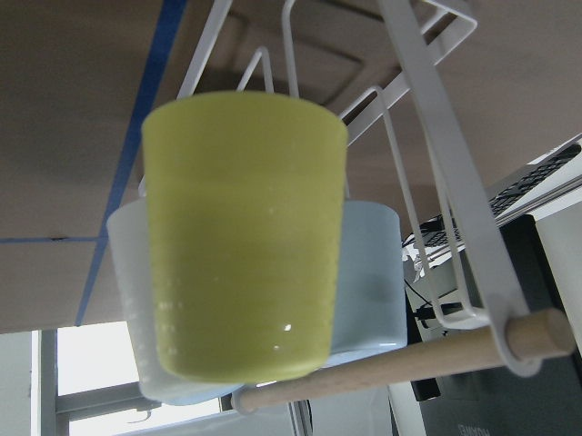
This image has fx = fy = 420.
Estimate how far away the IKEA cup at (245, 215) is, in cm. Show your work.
Actual size ≈ 8.4 cm
Endpoints: (245, 92), (245, 381)
Size in the image = 381 - 92 = 289 px
Depth = focal length * actual size / size in the image = 420 * 8.4 / 289 = 12.2 cm
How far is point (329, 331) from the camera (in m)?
0.143
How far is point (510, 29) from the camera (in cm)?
25.0
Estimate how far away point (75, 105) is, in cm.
23.5
